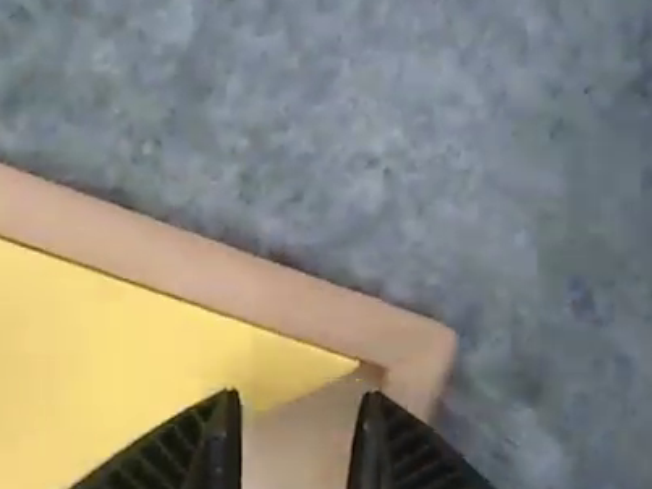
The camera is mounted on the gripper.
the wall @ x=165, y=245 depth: 12.3 cm
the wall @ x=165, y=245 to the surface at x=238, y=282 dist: 1.4 cm
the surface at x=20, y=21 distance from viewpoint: 12.4 cm
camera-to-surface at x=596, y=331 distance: 14.2 cm
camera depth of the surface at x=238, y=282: 12.3 cm
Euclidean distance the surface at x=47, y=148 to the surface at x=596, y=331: 10.5 cm
